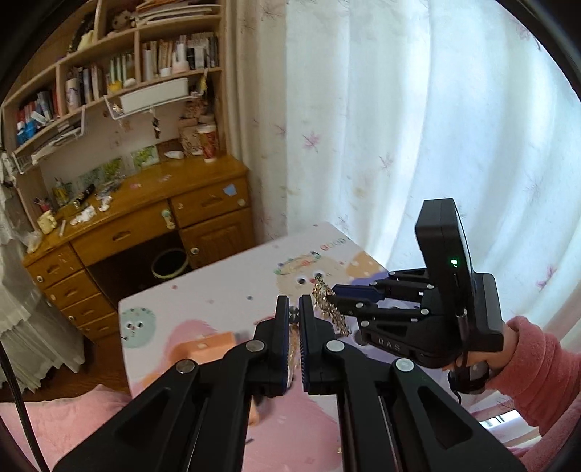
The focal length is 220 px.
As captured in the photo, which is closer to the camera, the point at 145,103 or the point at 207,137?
the point at 145,103

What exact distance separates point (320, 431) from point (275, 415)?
83mm

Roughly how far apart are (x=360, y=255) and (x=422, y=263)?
193 mm

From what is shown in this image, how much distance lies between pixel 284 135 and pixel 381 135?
284mm

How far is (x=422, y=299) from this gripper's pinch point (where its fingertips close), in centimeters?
12.6

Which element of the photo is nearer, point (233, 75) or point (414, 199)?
point (414, 199)

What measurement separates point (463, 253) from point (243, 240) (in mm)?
1045

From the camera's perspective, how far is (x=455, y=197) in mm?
307

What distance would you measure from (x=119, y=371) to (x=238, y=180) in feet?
4.013

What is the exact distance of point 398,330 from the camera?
0.154m

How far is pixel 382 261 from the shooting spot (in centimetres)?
57.3

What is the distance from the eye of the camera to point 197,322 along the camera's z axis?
436 mm

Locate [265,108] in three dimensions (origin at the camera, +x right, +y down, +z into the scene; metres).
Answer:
(-0.075, -0.440, 0.613)

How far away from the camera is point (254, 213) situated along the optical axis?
1054mm

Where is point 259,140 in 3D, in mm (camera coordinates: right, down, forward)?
(-107, -384, 742)

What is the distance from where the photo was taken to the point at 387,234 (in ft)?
1.760

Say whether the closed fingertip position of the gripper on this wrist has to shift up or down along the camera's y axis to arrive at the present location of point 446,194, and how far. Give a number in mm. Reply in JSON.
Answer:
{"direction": "up", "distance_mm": 129}

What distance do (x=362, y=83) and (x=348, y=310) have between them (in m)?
0.455

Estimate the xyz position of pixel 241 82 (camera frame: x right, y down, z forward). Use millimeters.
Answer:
(-184, -634, 681)

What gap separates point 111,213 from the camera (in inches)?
25.78

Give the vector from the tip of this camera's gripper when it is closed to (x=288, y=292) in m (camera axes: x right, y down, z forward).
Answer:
(-0.002, 0.071, 0.373)

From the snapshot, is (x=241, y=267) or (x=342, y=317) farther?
(x=241, y=267)

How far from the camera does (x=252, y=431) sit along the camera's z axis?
274mm

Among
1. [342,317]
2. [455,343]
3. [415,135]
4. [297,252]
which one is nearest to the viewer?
[455,343]

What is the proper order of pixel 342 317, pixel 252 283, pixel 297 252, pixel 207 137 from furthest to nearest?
pixel 207 137 > pixel 297 252 > pixel 252 283 > pixel 342 317

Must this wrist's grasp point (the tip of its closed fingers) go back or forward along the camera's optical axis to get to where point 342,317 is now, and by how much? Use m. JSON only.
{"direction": "forward", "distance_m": 0.078}

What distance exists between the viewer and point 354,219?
0.591m
